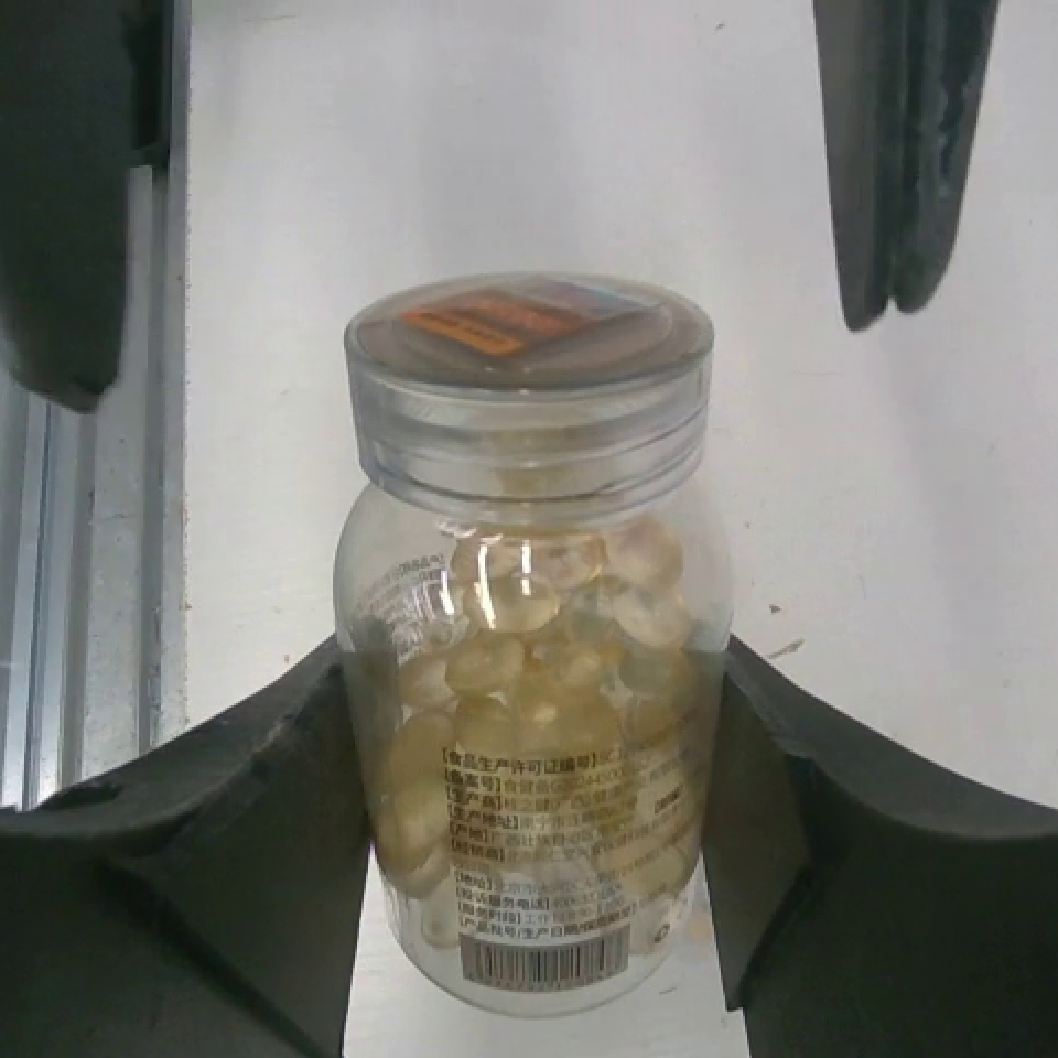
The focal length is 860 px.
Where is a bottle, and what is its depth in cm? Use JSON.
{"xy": [532, 571], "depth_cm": 7.8}
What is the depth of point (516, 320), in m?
0.09
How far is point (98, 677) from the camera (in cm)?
33.7
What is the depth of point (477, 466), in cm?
7.2
